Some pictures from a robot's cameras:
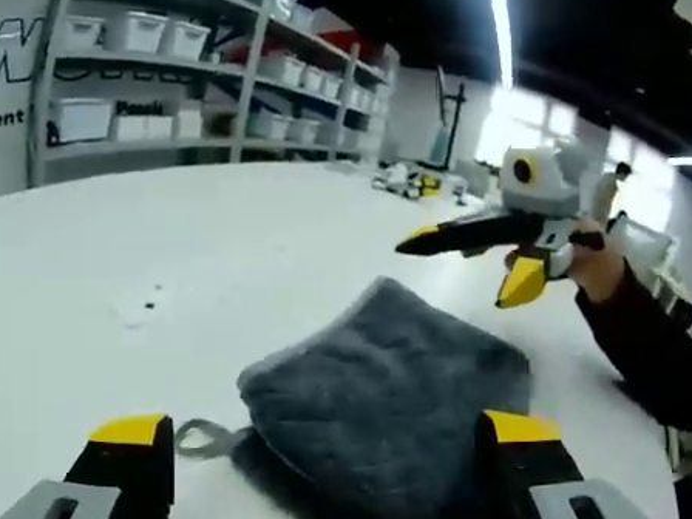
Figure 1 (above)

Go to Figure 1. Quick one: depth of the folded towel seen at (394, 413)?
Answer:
16.3 centimeters.
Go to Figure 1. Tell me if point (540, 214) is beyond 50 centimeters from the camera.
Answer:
Nope.
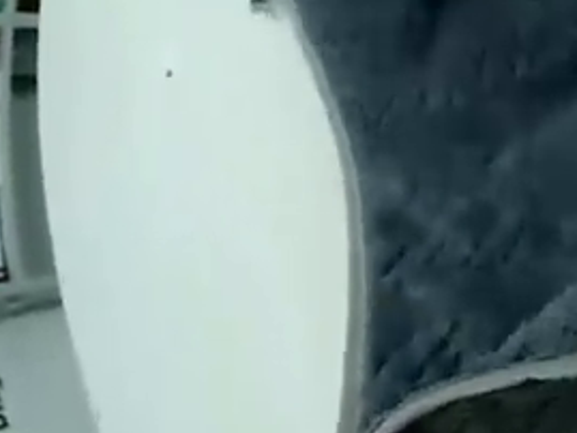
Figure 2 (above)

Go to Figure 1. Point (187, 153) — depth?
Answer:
259.5 centimeters.
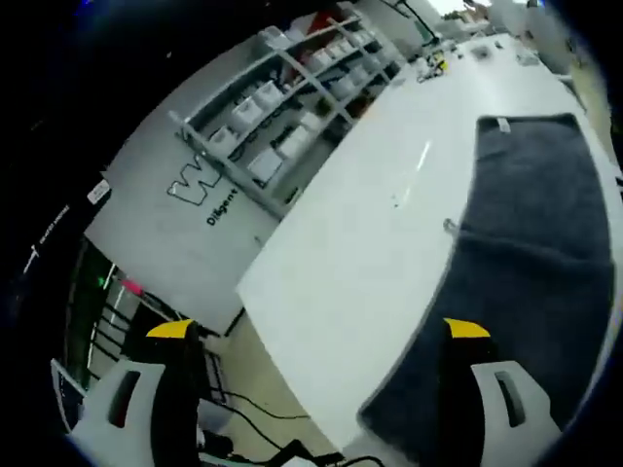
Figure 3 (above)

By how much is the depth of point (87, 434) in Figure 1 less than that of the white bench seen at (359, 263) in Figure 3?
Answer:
32.2 centimeters.
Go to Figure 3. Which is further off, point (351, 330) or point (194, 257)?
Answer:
Point (194, 257).
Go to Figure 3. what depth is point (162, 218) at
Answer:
190.0 centimeters.
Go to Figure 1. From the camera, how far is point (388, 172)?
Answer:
120.5 centimeters.
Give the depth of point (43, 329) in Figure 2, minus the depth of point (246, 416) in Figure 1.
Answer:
200.3 centimeters.
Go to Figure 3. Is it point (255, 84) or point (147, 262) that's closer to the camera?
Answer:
Point (147, 262).
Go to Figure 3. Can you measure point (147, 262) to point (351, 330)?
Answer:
243.3 centimeters.
